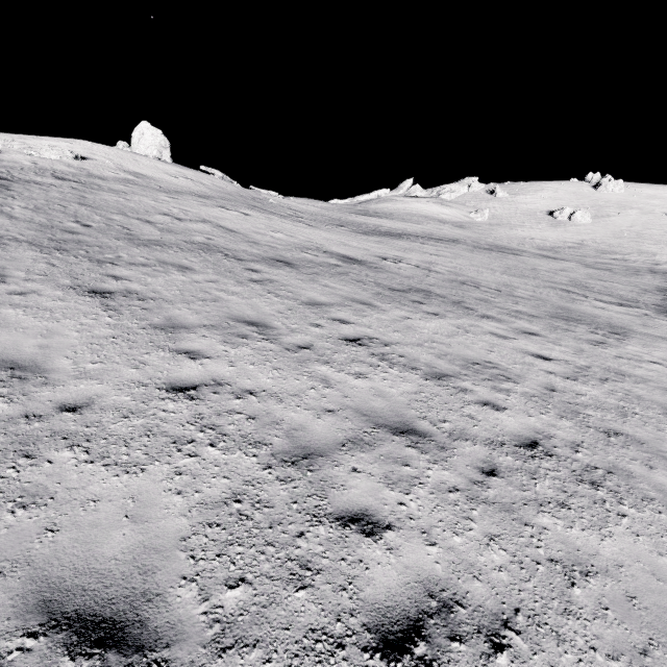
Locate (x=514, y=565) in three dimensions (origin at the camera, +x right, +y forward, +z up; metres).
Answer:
(1.97, 3.64, -2.53)

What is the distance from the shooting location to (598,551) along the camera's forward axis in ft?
13.2

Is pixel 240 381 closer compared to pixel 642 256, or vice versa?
pixel 240 381

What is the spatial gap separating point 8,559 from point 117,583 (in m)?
0.92

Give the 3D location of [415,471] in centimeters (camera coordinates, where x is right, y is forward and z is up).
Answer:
(114, 464, -192)

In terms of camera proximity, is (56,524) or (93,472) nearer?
(56,524)

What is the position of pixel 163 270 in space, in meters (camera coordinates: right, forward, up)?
(-4.93, 9.65, 1.82)

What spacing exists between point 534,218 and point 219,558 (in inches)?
3429

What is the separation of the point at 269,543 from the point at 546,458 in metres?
4.69

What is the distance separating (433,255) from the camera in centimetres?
2166

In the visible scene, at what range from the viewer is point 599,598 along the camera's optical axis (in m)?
3.48

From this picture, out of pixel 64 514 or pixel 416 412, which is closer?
pixel 64 514

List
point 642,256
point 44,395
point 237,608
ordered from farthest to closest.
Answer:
point 642,256
point 44,395
point 237,608

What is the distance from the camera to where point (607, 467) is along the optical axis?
18.3 feet

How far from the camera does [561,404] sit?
727 centimetres

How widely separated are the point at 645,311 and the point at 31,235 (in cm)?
2758

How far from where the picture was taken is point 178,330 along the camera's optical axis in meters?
6.80

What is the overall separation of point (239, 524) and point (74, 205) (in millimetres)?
16137

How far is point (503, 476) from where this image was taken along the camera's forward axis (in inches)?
193

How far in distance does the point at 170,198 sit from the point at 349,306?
1700 cm

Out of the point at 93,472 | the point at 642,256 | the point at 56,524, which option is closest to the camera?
the point at 56,524

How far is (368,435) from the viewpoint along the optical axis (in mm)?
5160

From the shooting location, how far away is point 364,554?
3418 millimetres
